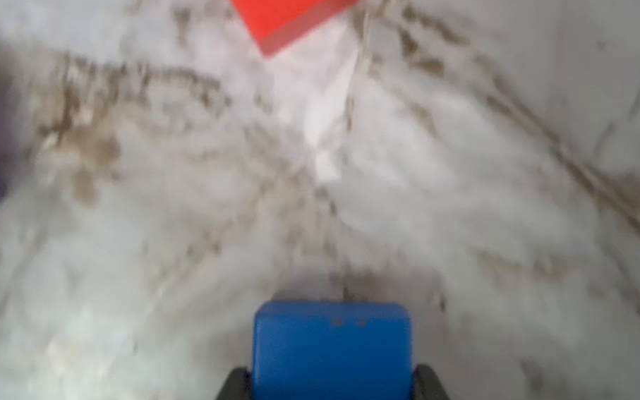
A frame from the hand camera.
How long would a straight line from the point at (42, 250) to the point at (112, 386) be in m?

0.031

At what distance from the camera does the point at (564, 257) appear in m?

0.109

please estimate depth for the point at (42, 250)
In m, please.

0.108

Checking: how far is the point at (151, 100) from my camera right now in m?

0.107

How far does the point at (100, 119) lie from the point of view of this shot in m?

0.107

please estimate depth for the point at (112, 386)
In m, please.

0.109

